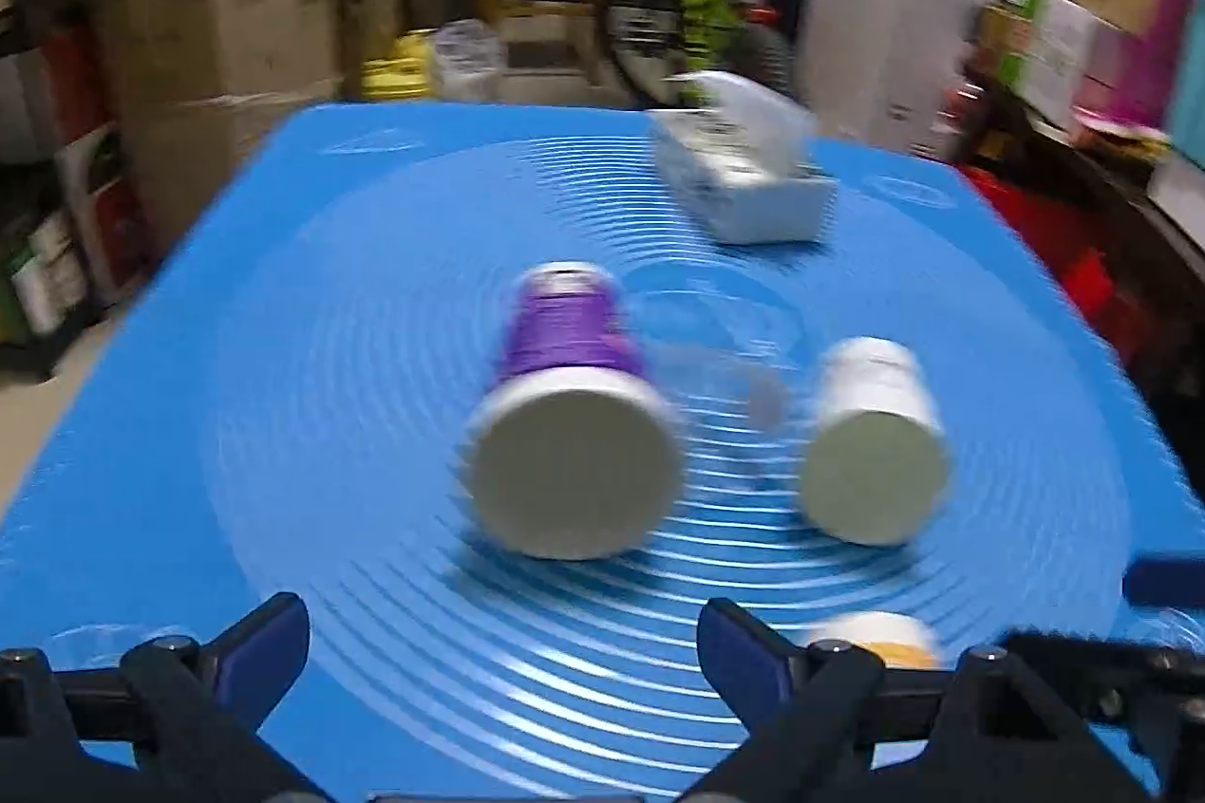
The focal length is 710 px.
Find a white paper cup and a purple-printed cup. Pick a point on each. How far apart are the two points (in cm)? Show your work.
White paper cup: at (877, 457), depth ≈ 25.2 cm
Purple-printed cup: at (577, 461), depth ≈ 24.2 cm
Offset in the image plane ≈ 12.1 cm
Depth offset = 25.2 - 24.2 = 1.0 cm
Straight-line distance = sqrt(offset in the image plane^2 + depth offset^2) = sqrt(12.1^2 + 1.0^2) = 12.1 cm
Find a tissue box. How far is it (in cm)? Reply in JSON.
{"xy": [708, 165], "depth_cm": 43.8}
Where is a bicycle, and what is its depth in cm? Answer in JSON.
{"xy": [698, 15], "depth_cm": 112.8}
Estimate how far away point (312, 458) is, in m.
0.31
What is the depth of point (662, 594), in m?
0.27
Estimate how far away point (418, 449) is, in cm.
31.5
